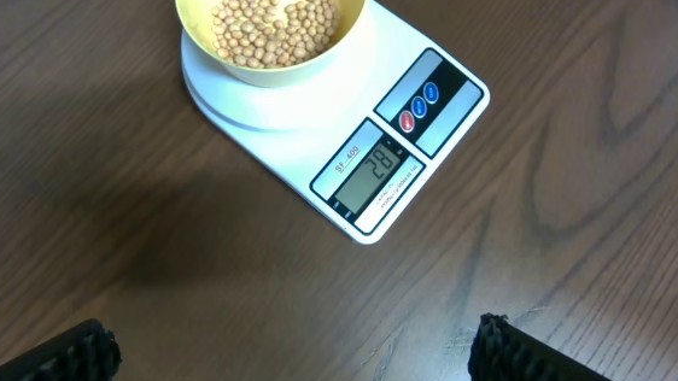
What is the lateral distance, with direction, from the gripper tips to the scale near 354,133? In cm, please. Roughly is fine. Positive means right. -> 4
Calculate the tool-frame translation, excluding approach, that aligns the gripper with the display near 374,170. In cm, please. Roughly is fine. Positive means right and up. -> [6, -3]
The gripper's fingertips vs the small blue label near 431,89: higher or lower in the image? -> lower
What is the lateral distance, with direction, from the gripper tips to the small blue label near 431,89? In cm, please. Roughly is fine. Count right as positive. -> 10
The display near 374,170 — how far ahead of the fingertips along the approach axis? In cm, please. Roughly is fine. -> 19
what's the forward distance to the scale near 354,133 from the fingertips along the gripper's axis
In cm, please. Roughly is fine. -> 20
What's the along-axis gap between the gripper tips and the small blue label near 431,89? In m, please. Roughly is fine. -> 0.22
